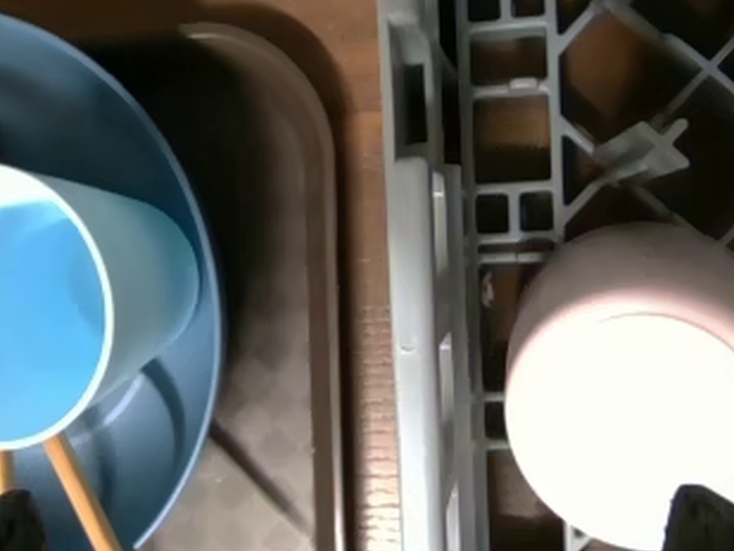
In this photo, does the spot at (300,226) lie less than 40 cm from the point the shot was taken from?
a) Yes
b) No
a

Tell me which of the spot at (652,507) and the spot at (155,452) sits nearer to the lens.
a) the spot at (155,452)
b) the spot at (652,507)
b

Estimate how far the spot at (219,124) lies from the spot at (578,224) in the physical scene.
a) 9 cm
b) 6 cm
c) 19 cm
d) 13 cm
d

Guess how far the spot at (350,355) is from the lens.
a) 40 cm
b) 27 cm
b

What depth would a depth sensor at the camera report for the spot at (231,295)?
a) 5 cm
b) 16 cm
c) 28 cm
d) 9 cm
c

